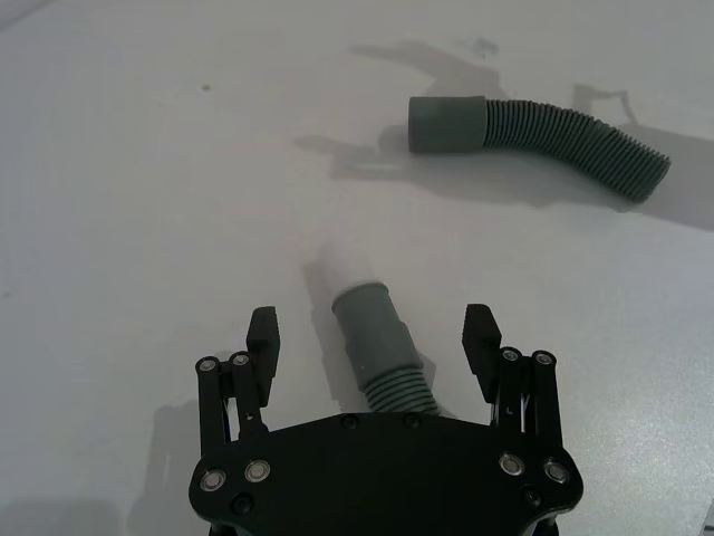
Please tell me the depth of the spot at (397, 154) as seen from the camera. about 0.234 metres
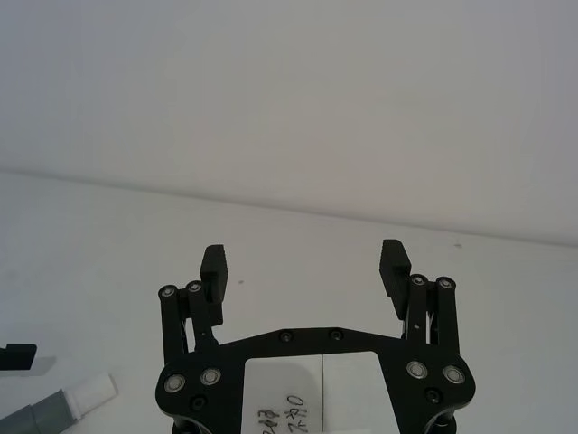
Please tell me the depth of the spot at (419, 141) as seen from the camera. about 0.416 metres
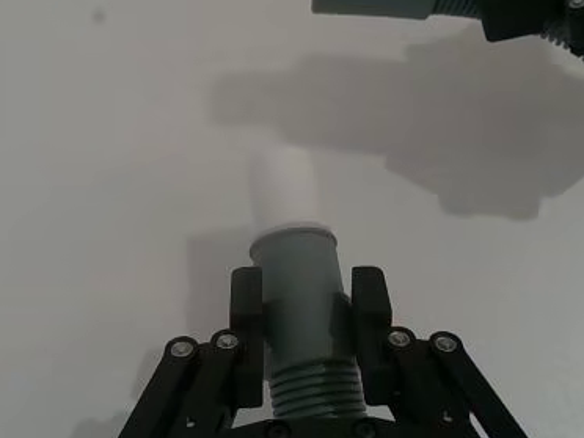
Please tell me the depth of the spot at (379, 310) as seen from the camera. about 0.144 metres
